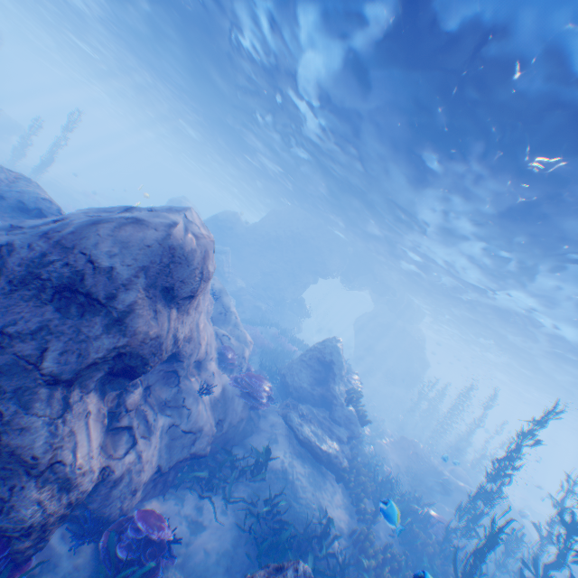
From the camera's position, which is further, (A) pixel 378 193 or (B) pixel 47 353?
(A) pixel 378 193

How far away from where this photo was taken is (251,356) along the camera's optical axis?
20.0 metres

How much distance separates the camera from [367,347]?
36125 millimetres

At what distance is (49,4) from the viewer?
2241cm

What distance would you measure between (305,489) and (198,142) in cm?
3389

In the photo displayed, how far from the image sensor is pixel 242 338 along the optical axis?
13.6 m

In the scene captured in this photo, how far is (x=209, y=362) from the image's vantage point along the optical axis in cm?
936

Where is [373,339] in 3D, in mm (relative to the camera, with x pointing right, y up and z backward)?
(10628, -6309, -36375)

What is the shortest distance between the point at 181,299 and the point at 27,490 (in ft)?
12.1

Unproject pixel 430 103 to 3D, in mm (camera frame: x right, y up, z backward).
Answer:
(4402, 5780, -9000)

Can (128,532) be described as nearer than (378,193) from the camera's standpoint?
Yes

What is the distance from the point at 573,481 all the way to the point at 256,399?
12308mm

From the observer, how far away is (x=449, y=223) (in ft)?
47.8

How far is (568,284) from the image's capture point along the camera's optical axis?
12.9 m

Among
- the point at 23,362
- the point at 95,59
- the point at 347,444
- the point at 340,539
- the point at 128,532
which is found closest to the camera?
the point at 23,362

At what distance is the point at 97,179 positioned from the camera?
2655 inches

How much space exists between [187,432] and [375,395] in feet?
94.1

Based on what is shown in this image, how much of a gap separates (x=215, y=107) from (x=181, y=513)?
2249cm

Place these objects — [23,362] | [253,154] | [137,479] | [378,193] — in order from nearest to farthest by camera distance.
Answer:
[23,362]
[137,479]
[378,193]
[253,154]

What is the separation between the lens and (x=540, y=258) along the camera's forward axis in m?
12.5

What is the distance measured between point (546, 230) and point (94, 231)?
46.7 feet

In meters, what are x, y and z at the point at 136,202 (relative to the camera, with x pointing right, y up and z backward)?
(-41.73, 23.65, -79.25)
